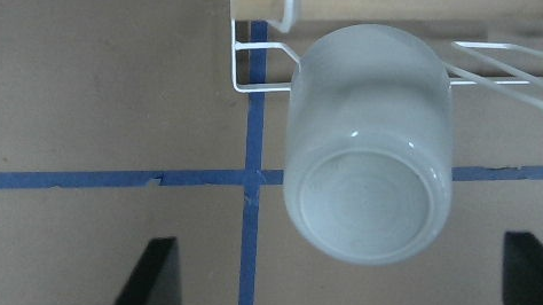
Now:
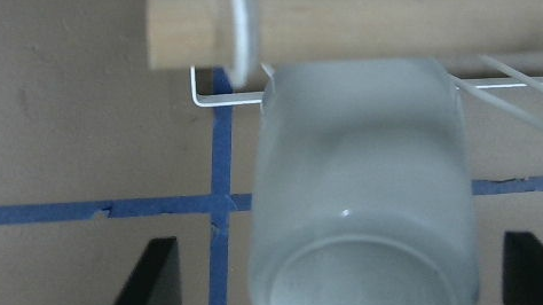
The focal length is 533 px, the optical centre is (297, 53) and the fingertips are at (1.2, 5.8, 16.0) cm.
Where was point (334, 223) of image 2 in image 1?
[346, 140]
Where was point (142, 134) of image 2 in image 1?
[190, 116]
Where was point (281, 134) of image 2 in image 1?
[308, 93]
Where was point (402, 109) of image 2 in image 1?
[398, 72]
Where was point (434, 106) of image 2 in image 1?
[423, 72]
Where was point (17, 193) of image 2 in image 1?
[87, 161]
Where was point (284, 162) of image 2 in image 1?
[311, 105]
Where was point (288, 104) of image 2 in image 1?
[313, 71]
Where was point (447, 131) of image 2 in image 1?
[432, 90]
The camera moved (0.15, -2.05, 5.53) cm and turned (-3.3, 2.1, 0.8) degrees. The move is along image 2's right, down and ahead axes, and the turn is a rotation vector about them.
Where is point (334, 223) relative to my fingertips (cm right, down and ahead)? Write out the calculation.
In image 1: (346, 140)
Lens distortion: small
Without the rotation = (346, 140) rotated by (3.3, -2.1, -0.8) degrees = (327, 108)
Parallax in y = 108 - 223 = -115 px
Pixels from centre = 108 - 53 = 55 px
Depth = (focal length * move down - pixels from centre * move ahead) / parallax = (533 * (-2.05) - 55 * 5.53) / (-115) = (-1092.65 - 304.15) / (-115) = -1396.8 / (-115) = 12.1 cm
Right of the camera = (x - centre x) * depth / focal length = (334 - 297) * 12.1 / 533 = 0.8 cm
Down from the camera = (y - centre y) * depth / focal length = (223 - 53) * 12.1 / 533 = 3.9 cm
From the fingertips = (right, down, depth) - fingertips = (0.8, 3.9, 12.1) - (1.2, 5.8, 16.0) = (-0.4, -1.9, -3.9) cm
Is that point where the fingertips would close? no
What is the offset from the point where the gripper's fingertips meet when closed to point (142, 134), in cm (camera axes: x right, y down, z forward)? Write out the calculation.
In image 1: (190, 116)
Lens distortion: small
Without the rotation = (190, 116) rotated by (3.3, -2.1, -0.8) degrees = (171, 87)
Parallax in y = 87 - 134 = -47 px
Pixels from centre = 87 - 53 = 34 px
Depth = (focal length * move down - pixels from centre * move ahead) / parallax = (533 * (-2.05) - 34 * 5.53) / (-47) = (-1092.65 - 188.02) / (-47) = -1280.67 / (-47) = 27.2 cm
Right of the camera = (x - centre x) * depth / focal length = (142 - 297) * 27.2 / 533 = -7.9 cm
Down from the camera = (y - centre y) * depth / focal length = (134 - 53) * 27.2 / 533 = 4.1 cm
From the fingertips = (right, down, depth) - fingertips = (-7.9, 4.1, 27.2) - (1.2, 5.8, 16.0) = (-9.1, -1.7, 11.2) cm
Is that point where the fingertips would close? no
